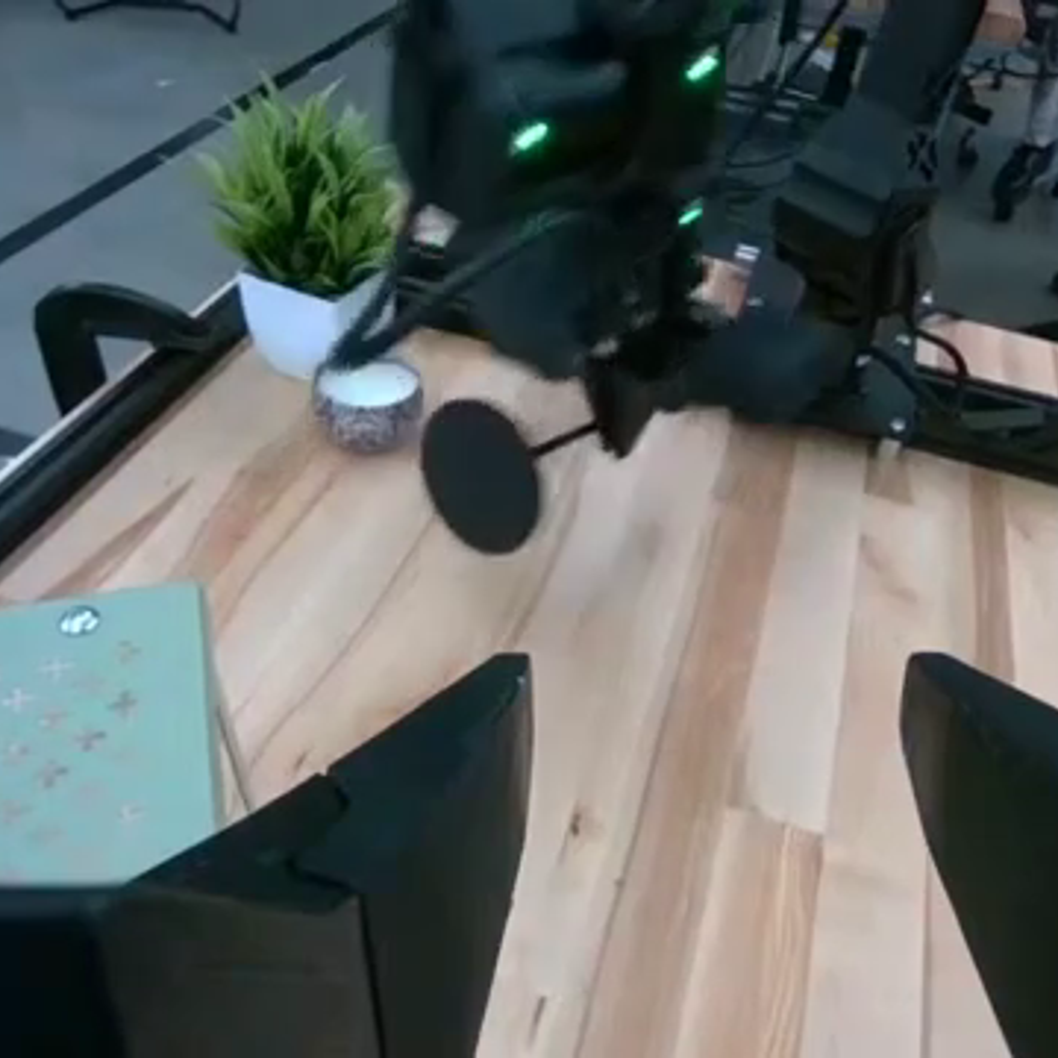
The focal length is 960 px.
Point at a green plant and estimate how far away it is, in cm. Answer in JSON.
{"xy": [301, 186], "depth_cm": 50.3}
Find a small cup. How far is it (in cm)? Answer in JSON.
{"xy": [368, 398], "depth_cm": 54.7}
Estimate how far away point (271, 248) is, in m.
0.522
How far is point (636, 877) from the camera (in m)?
0.392
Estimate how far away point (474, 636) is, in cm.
46.7
